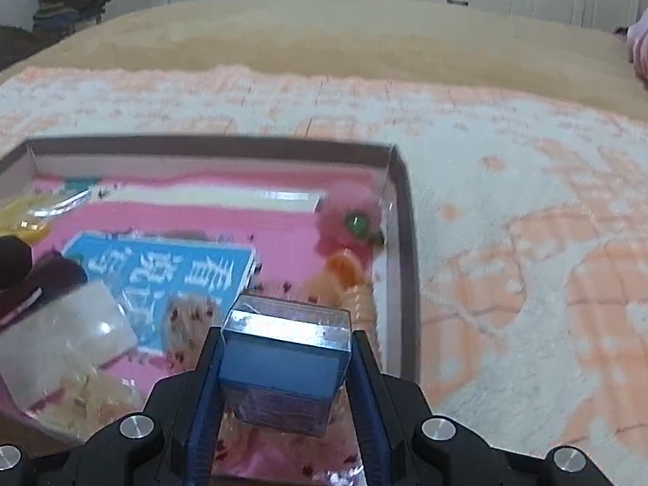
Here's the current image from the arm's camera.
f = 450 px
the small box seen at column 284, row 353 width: 3 cm.
